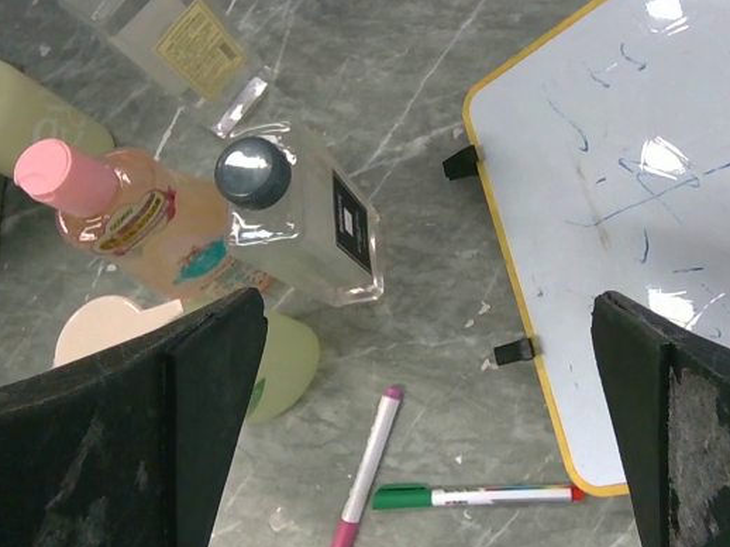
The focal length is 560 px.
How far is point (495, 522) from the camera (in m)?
0.370
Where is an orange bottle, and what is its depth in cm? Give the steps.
Location: (151, 219)
Edges: (119, 266), (172, 171)
Span in the image = sqrt((172 - 119)^2 + (266 - 171)^2) = 109 px
Actual span: about 6.1 cm
Depth = focal length * actual span / span in the image = 560 * 6.1 / 109 = 31.3 cm
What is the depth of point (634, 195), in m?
0.338
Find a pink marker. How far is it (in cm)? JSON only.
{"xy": [345, 532], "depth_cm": 37.3}
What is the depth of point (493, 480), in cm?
37.8
